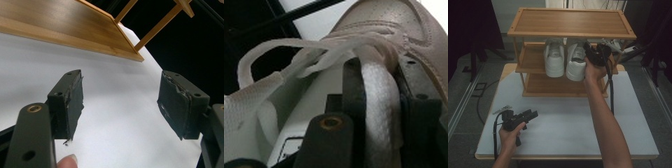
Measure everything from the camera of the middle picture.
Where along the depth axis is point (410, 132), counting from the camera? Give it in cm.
7.9
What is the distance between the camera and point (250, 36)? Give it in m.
1.468
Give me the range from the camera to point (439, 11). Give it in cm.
235.8
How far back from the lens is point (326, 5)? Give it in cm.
114.0
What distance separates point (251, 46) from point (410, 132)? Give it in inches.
60.6
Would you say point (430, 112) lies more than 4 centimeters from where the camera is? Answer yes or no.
Yes
